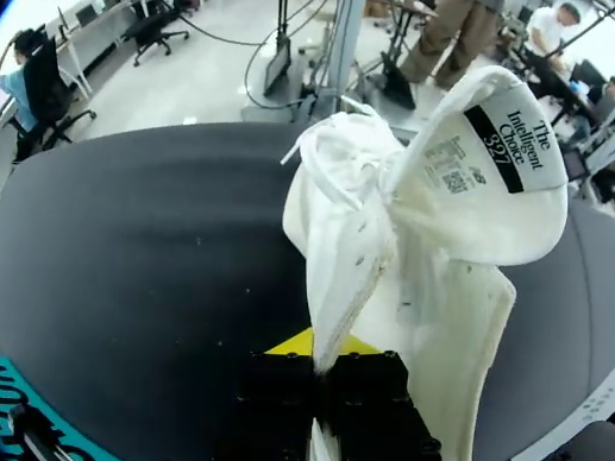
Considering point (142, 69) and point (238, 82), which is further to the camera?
point (142, 69)

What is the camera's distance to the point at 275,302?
0.19m

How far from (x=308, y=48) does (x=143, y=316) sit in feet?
7.21

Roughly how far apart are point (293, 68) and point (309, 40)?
1176 mm

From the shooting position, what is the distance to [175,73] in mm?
1608

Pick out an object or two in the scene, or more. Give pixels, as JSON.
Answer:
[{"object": "tongue", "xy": [487, 174]}]

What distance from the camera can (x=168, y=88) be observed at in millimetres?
1510

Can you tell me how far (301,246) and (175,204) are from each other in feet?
0.44

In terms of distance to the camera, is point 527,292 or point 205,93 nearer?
point 527,292

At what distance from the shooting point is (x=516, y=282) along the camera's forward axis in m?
0.21

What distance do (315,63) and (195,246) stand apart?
1.85 meters

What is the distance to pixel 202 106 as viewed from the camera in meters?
1.40

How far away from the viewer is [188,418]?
0.481ft

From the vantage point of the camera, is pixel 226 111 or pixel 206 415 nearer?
pixel 206 415

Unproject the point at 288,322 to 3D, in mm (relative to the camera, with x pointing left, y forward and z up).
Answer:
(16, 188, -72)

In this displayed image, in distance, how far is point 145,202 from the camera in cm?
22.7

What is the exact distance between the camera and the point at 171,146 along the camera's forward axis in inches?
10.19

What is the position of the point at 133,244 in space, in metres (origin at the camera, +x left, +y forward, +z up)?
(0.174, 0.208, -0.013)
